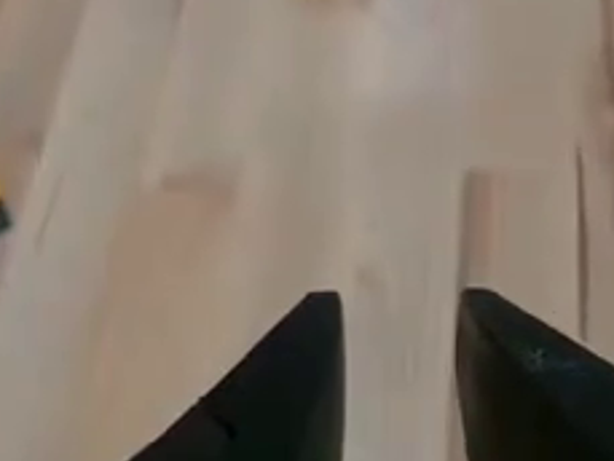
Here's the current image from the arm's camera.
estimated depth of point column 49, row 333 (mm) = 340
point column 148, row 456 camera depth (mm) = 68
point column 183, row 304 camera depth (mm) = 338
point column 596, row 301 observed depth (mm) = 314
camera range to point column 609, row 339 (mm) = 308
